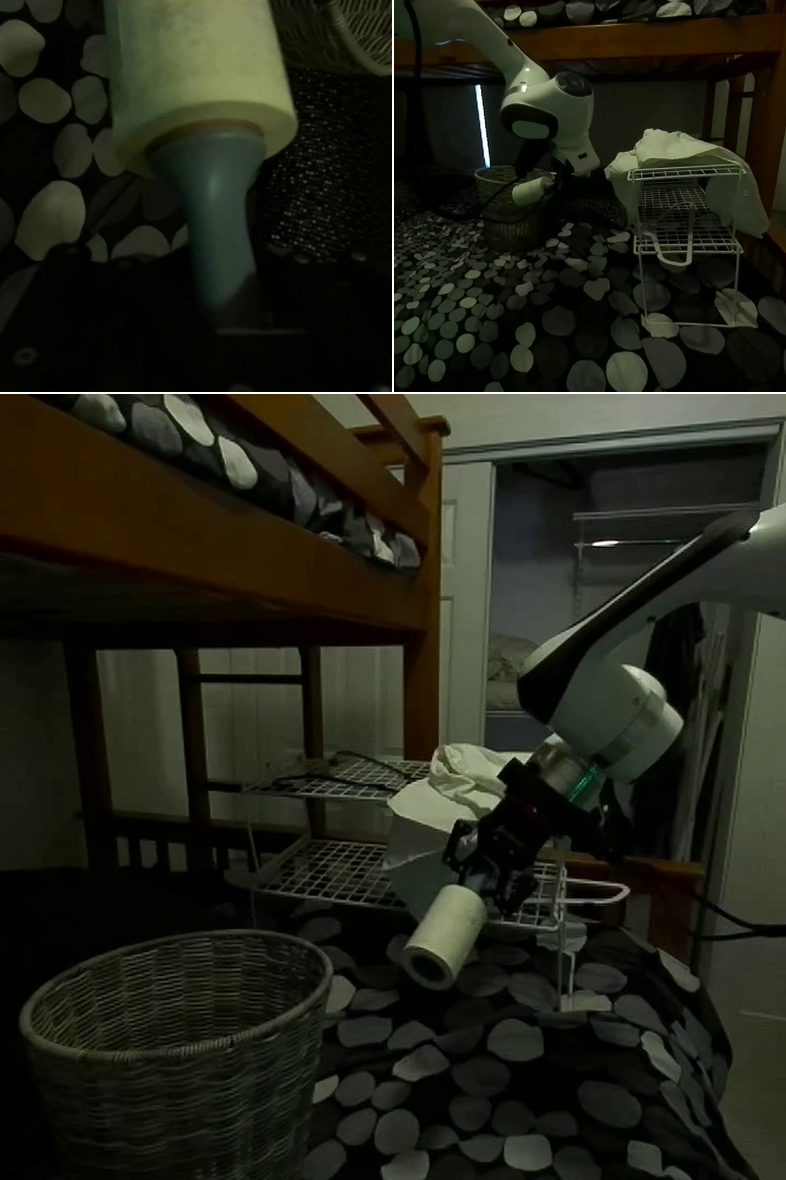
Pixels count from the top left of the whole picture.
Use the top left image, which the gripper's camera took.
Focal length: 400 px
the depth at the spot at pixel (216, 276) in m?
0.12 metres

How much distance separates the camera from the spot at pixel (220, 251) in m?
0.12 metres

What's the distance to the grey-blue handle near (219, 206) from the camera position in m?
0.12 metres

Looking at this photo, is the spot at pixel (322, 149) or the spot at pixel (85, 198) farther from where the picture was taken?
the spot at pixel (322, 149)

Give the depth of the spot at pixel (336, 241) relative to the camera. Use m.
0.61 metres

